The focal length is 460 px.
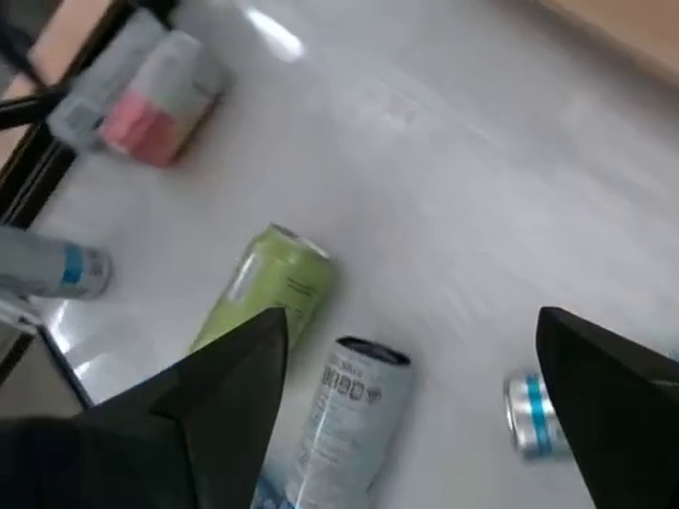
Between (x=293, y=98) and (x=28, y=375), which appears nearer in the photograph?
(x=293, y=98)

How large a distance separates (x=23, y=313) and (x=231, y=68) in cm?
34.4

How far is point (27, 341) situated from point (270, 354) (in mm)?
555

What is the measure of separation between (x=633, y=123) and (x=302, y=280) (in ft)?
0.805

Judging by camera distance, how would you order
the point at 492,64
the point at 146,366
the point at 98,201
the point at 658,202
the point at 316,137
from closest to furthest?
the point at 658,202
the point at 492,64
the point at 316,137
the point at 146,366
the point at 98,201

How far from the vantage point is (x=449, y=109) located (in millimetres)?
347

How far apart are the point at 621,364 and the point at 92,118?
506mm

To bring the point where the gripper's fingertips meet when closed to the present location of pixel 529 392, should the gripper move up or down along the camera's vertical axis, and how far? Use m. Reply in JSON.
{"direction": "down", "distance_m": 0.059}

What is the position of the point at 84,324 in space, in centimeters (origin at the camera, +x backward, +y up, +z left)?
(-49.1, -7.3, 26.3)

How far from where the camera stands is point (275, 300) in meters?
0.317

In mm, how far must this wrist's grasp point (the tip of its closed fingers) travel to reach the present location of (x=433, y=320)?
227

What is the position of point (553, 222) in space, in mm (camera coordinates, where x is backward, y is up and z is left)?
(-300, 22, -146)

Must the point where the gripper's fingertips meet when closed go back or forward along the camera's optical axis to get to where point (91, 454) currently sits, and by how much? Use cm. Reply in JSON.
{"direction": "back", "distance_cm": 6.6}

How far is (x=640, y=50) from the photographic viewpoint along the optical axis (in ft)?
0.822

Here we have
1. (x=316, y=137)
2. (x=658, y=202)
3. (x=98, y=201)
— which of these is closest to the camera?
(x=658, y=202)

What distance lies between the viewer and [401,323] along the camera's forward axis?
0.338m

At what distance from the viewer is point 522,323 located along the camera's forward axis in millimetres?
299

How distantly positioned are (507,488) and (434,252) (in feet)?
0.541

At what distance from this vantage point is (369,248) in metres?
0.359

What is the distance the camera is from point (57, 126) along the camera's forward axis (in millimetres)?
469

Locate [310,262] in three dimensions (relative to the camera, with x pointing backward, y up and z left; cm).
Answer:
(-31.9, -0.5, 1.9)

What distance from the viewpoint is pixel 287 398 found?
370 mm

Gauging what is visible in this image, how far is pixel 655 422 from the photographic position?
2.74 inches

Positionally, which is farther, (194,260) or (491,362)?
(194,260)

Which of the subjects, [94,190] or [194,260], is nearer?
[194,260]

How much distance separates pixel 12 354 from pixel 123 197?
22.6 cm

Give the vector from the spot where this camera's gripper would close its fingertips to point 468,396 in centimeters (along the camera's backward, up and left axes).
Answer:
(-19.9, -7.9, -7.1)
